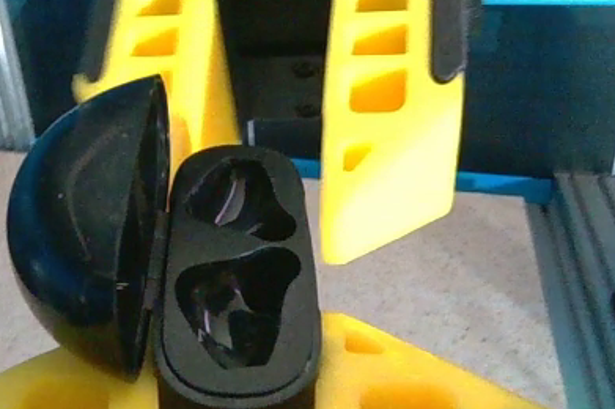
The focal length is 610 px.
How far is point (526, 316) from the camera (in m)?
0.504
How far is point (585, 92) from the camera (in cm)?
65.6
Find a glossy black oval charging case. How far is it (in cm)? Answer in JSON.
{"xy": [217, 265], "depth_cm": 7.9}
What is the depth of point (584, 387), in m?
0.443
